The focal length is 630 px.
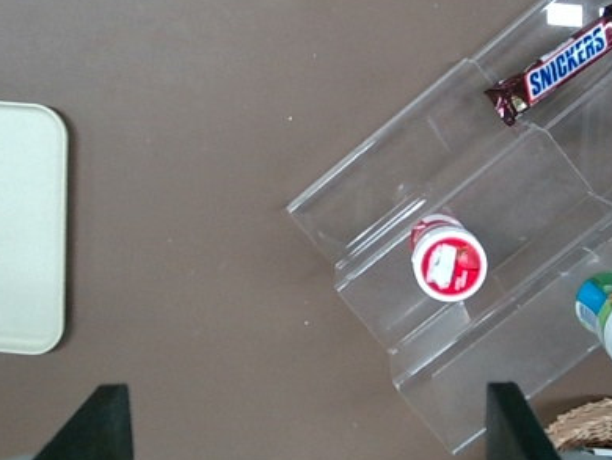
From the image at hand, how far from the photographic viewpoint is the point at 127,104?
2.028ft

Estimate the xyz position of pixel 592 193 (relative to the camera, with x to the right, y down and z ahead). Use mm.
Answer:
(274, -34, 578)

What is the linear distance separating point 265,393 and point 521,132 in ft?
1.206

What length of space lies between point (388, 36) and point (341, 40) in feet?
0.147

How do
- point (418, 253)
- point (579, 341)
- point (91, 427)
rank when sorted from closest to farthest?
point (91, 427) < point (418, 253) < point (579, 341)

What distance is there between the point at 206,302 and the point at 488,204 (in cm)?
30.0

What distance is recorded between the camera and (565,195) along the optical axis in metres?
0.586

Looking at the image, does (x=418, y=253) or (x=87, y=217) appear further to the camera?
(x=87, y=217)

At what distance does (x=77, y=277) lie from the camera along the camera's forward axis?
0.662 metres

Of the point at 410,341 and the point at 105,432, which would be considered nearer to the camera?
the point at 105,432

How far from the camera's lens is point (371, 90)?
0.588 meters

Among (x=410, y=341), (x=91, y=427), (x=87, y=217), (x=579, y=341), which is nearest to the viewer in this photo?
(x=91, y=427)

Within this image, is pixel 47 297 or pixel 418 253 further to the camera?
pixel 47 297

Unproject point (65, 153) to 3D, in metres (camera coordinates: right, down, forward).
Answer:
(-0.237, -0.077, 0.633)

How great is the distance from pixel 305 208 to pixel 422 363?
0.605 feet

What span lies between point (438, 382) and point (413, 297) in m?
0.088

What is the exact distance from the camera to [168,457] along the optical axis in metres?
0.694

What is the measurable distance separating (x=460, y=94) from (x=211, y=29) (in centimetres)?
24.8

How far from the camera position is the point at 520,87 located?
498mm

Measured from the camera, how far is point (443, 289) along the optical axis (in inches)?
16.02

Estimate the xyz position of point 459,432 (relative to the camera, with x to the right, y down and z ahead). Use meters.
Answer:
(0.127, 0.167, 0.525)

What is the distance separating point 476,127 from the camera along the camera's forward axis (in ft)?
1.907

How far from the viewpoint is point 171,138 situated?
24.37 inches
